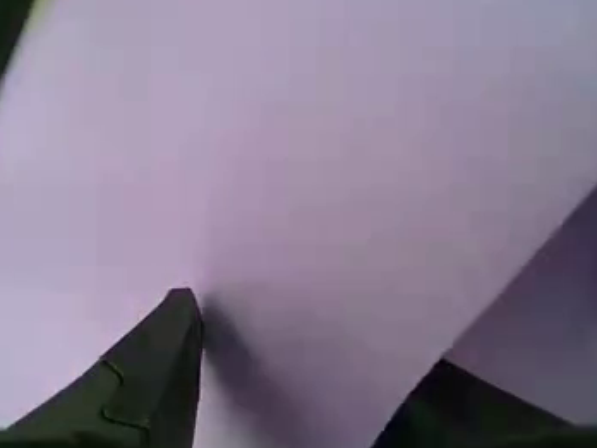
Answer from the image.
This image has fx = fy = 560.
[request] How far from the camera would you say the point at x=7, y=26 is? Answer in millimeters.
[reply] Roughly 246mm from the viewpoint.
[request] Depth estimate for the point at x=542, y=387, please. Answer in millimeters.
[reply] About 113mm from the camera.
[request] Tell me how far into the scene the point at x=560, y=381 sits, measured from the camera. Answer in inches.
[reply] It's roughly 4.4in from the lens.
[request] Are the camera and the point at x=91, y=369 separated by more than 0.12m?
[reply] nope
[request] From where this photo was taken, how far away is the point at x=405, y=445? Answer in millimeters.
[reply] Roughly 67mm from the viewpoint.
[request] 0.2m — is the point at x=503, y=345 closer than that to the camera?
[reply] yep
